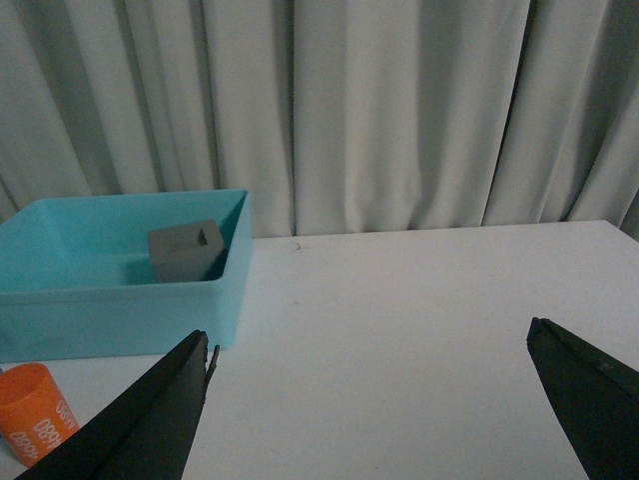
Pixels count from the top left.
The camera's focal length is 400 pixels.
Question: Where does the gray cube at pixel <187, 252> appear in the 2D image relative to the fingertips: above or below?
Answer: above

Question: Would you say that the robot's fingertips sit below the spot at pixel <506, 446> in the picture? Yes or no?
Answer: no

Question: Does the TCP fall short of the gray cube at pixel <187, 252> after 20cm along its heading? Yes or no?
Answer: yes

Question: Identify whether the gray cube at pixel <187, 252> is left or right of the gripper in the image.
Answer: left

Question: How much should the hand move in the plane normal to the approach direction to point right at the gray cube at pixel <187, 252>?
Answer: left: 16.9cm, down: 17.7cm

